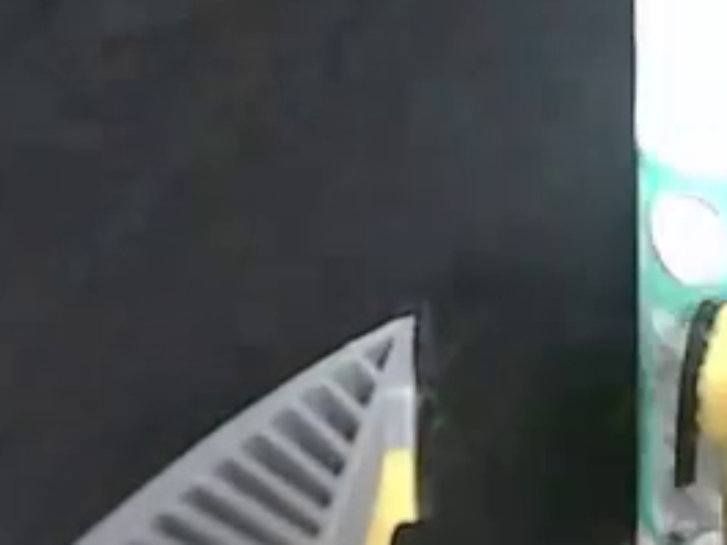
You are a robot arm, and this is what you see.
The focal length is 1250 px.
depth of the spot at (373, 97)
I need it in m. Approximately 0.159 m.
depth of the spot at (521, 205)
I need it in m. Approximately 0.167 m.
depth of the spot at (172, 94)
I need it in m. Approximately 0.157 m.
depth of the spot at (122, 152)
I need it in m. Approximately 0.161 m.
depth of the spot at (240, 196)
I need it in m. Approximately 0.164 m.
depth of the spot at (218, 309)
I need it in m. Approximately 0.171 m.
what is distance between the spot at (141, 105) and the spot at (373, 97)
I need it in m. roughly 0.028 m
